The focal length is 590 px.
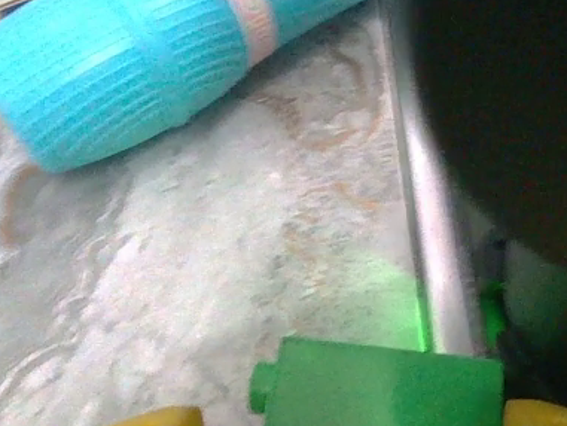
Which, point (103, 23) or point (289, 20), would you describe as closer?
point (103, 23)

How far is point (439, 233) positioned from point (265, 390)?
0.07 metres

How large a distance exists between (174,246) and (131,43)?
5.1 cm

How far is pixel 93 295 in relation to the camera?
0.494ft

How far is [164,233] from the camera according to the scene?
6.17 inches

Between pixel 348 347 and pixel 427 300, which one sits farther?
pixel 427 300

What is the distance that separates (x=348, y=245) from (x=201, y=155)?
51mm

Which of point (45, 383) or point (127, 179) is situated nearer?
point (45, 383)

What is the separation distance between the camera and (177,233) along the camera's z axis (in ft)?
0.51

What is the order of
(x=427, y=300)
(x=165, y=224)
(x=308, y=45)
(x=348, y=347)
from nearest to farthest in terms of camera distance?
(x=348, y=347) → (x=427, y=300) → (x=165, y=224) → (x=308, y=45)

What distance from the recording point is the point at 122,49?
14.1 cm

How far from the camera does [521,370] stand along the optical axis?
0.367 feet

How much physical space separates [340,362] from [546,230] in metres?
0.06

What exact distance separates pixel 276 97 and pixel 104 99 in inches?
2.04

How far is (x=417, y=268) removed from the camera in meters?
0.14

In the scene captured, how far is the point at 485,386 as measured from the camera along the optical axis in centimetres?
9.2

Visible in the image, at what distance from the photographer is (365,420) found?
3.70 inches

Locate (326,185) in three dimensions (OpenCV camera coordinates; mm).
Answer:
(12, -7, 157)

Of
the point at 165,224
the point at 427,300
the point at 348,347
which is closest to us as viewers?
the point at 348,347

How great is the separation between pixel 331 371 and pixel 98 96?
3.40 inches

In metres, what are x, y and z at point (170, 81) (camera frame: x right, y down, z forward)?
(-0.028, -0.033, 0.148)

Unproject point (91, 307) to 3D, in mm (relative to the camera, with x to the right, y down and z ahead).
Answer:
(-46, 23, 149)

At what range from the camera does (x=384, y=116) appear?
166 mm
